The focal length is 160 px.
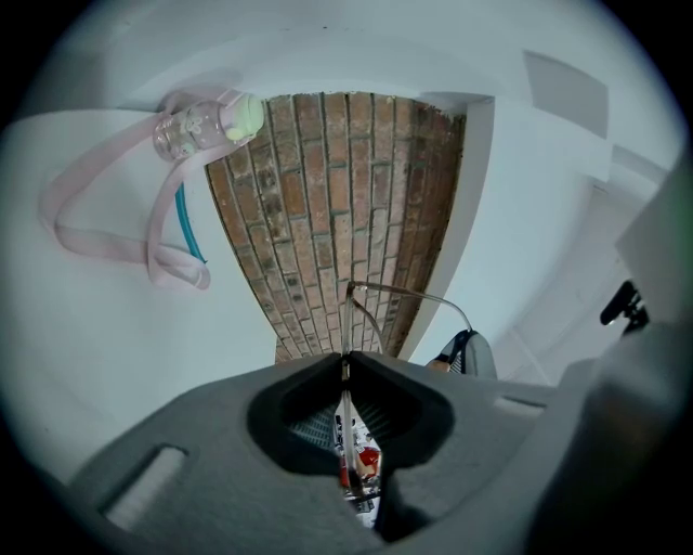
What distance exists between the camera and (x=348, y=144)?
0.334 metres

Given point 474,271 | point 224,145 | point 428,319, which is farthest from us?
point 428,319

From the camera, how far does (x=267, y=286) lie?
0.537 meters

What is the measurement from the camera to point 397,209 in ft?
1.536

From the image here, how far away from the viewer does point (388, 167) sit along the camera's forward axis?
0.386 meters

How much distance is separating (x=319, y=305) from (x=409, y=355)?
669 millimetres

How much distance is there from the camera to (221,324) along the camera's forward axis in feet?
1.101

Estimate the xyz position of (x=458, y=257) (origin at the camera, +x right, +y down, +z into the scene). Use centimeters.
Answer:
(35.0, -5.5, 44.8)

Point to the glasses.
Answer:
(349, 319)

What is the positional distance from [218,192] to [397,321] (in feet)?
3.093

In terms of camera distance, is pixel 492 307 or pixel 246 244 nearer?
pixel 246 244

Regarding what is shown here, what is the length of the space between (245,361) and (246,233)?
0.375 metres

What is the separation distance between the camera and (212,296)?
31.7cm

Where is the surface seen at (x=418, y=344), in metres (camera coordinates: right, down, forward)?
(0.386, 0.368, 0.789)

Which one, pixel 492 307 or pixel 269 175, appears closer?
pixel 269 175

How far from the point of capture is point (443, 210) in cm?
49.7

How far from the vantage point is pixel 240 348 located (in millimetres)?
401

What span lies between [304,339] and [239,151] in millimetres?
795
